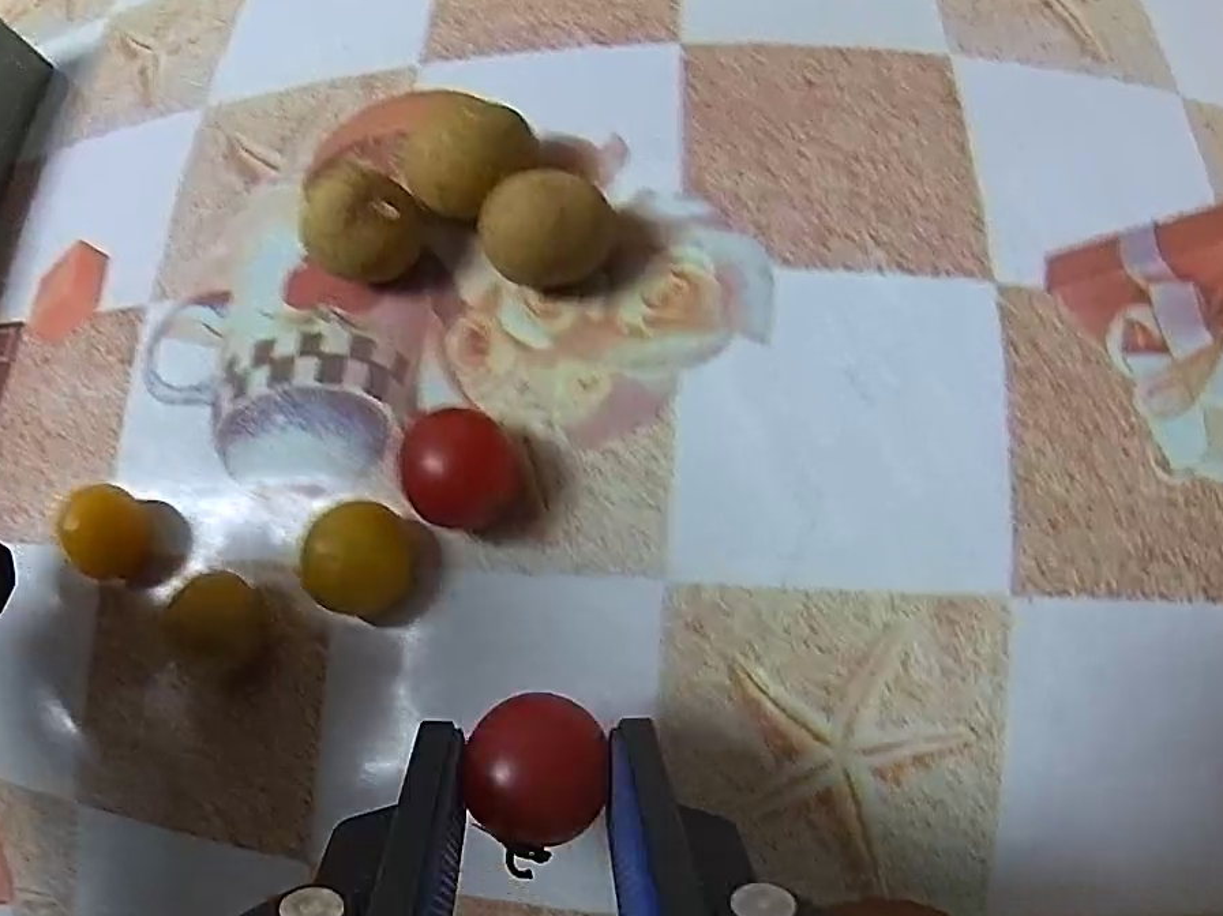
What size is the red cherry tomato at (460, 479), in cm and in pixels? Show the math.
True size ≈ 2.2 cm
Opposite edges: (460, 408), (460, 529)
Size in pixels = 529 - 408 = 121 px
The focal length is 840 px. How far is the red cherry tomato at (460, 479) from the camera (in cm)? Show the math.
Depth = focal length × true size / size in pixels = 840 × 2.2 / 121 = 15.3 cm
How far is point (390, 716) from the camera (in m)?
0.16
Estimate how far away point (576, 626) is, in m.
0.15
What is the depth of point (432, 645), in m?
0.16
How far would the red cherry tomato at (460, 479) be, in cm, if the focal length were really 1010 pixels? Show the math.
Depth = focal length × true size / size in pixels = 1010 × 2.2 / 121 = 18.4 cm
